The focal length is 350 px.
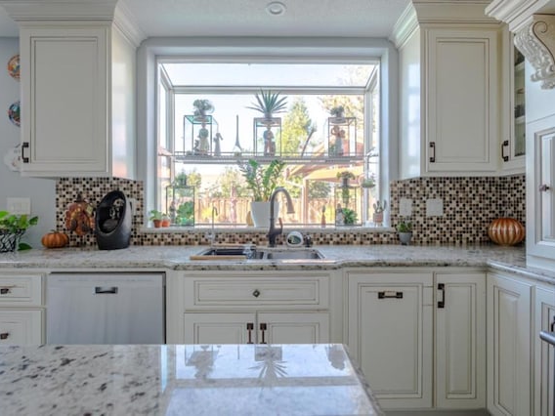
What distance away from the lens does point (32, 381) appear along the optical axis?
54 cm

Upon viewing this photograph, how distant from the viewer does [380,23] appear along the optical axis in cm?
234

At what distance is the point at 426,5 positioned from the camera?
209 cm

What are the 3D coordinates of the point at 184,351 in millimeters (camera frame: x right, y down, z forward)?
(-177, 271, 650)

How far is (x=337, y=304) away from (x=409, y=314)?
39cm

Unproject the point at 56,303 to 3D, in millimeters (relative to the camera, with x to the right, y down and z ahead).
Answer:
(-1161, 500, 1772)

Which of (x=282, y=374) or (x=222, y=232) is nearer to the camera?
(x=282, y=374)

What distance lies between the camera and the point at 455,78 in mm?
2169

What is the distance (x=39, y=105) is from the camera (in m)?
2.03

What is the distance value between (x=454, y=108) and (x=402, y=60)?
0.57m

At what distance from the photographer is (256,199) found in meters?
2.57

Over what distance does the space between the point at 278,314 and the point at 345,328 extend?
1.21ft

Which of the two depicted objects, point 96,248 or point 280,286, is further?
point 96,248

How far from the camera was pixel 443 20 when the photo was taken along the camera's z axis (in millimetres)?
2142

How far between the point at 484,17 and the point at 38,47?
8.79ft

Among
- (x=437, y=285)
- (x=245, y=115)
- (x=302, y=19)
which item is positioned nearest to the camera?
(x=437, y=285)

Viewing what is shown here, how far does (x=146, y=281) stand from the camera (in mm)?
1775

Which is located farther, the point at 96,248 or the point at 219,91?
the point at 219,91

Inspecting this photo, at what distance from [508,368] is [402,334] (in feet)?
1.61

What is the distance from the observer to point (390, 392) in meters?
1.88

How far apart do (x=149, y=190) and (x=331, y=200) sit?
1.38 meters

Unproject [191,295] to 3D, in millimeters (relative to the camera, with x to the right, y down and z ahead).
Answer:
(-453, 457, 1793)

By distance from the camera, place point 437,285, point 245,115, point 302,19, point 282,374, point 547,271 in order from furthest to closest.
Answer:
point 245,115 → point 302,19 → point 437,285 → point 547,271 → point 282,374
